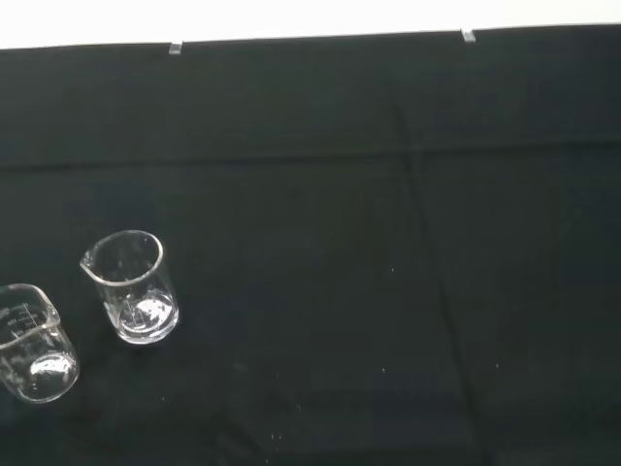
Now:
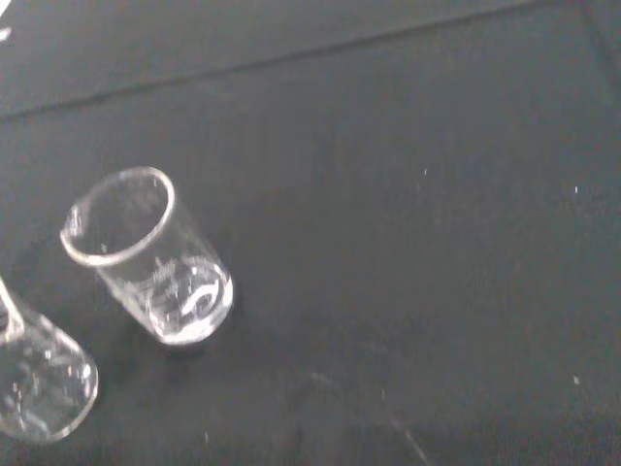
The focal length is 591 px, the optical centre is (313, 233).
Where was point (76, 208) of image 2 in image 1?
[91, 248]
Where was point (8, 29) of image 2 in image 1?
out of view
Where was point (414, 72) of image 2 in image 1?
[302, 185]
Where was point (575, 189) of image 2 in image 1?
[390, 270]
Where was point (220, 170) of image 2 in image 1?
[166, 233]
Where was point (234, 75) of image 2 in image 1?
[174, 166]
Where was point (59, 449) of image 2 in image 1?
[52, 409]
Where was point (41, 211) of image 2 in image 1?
[20, 247]
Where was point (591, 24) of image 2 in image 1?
[408, 173]
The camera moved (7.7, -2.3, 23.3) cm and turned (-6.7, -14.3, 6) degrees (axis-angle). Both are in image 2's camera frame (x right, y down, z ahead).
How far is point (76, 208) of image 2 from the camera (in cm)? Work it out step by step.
Same point in image 1: (91, 248)
Lens distortion: small
Corrected for the turn = (91, 248) rotated by (6.7, 14.3, -6) degrees = (247, 194)
Parallax in x = 247 − 76 = 171 px
Pixels from centre = 247 − 313 = -66 px
Depth = (focal length × move right − pixels from centre × move ahead) / parallax = (591 × 7.7 − (-66) × 23.3) / 171 = (4550.7 − (-1537.8)) / 171 = 6088.5 / 171 = 35.6 cm
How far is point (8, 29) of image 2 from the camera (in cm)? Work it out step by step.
Same point in image 1: out of view, so can't triangulate
Depth ≈ 76.6 cm
